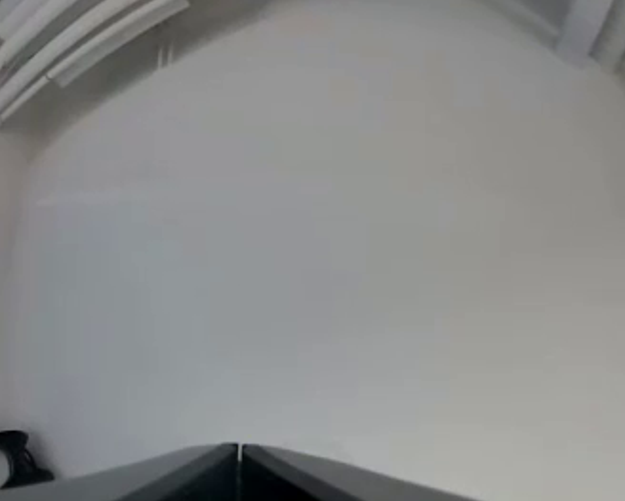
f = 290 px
What's the z-distance of the spot at pixel (69, 460) from the camera? Measure in cm. Answer in a sentence.
Answer: The camera is 58 centimeters from the spot at pixel (69, 460).
the spot at pixel (145, 50) or the spot at pixel (164, 275) nearer to camera
Answer in a sentence.
Answer: That would be the spot at pixel (164, 275).
i need the depth for the spot at pixel (98, 145)
Measure in cm. Tell me briefly.
Answer: About 110 centimeters from the camera.
